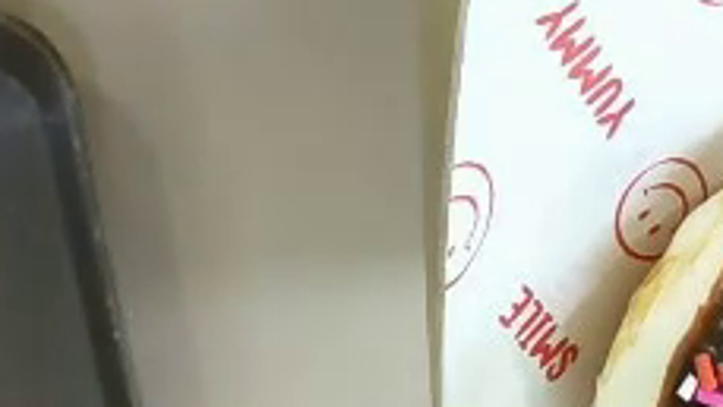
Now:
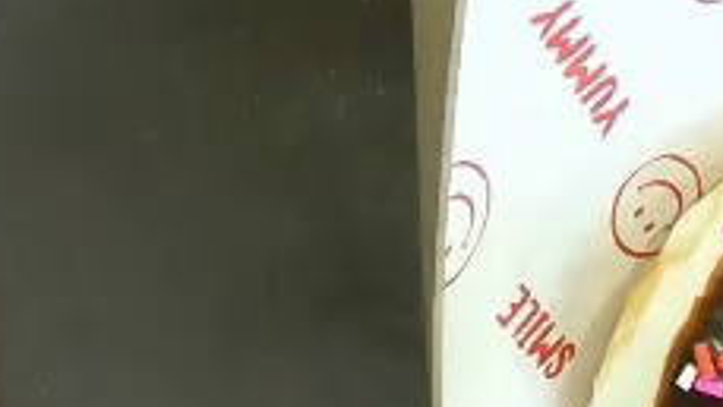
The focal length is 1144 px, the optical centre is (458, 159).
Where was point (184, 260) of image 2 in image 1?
out of view
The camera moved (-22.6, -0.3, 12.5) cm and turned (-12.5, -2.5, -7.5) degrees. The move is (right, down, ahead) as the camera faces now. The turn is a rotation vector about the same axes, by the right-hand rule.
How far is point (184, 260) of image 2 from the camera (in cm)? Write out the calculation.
Same point in image 1: out of view, so can't triangulate
Depth ≈ 27.9 cm
